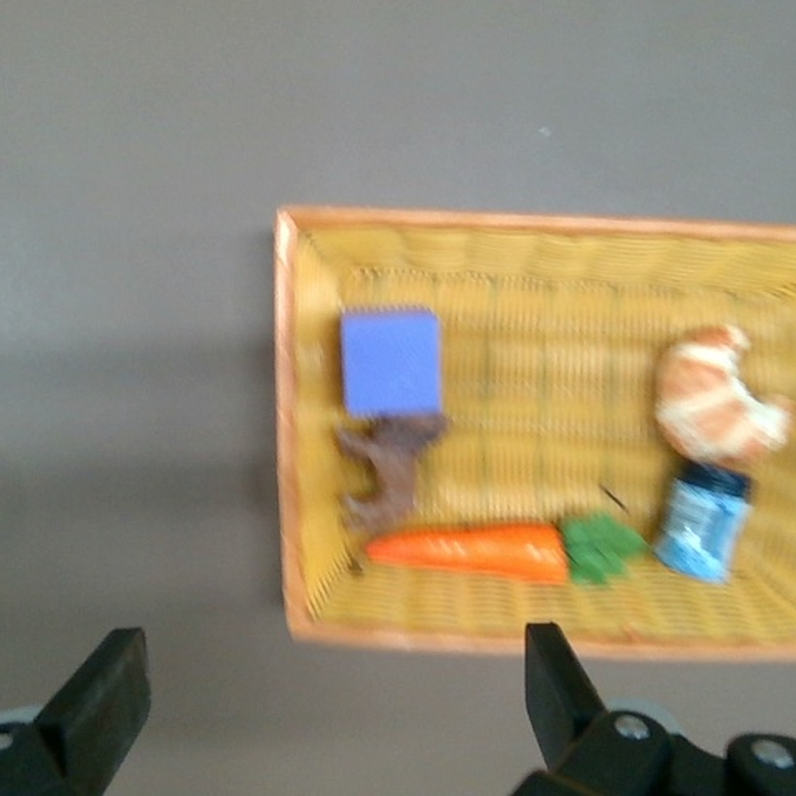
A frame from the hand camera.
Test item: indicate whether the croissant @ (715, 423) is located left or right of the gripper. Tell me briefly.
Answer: Should be right.
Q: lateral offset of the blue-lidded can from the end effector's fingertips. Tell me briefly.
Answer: About 23.6 cm right.
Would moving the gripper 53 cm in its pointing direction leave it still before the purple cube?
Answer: No.
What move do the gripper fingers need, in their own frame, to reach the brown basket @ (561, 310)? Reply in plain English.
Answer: 14.2 cm right, 8.9 cm up and 30.7 cm forward from the fingertips.
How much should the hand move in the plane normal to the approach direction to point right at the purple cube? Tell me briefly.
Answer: Approximately 1.9 cm right and 6.5 cm up.
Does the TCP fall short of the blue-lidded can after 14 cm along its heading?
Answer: Yes.
